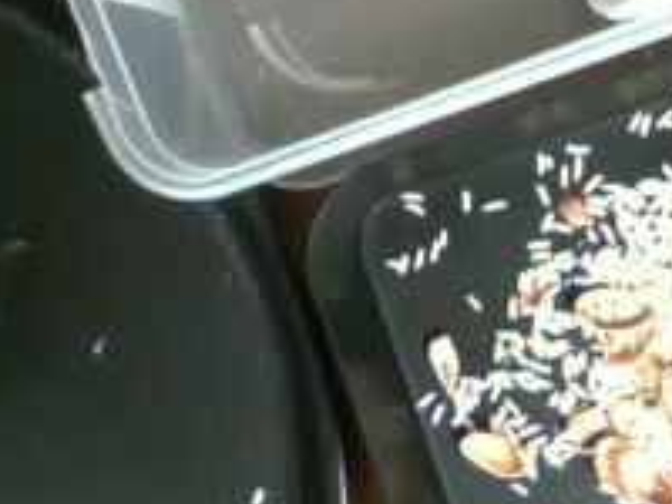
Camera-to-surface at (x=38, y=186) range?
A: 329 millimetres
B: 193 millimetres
A
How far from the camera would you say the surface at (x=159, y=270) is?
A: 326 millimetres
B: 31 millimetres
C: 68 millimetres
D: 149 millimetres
A
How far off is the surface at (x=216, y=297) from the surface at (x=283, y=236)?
27 millimetres
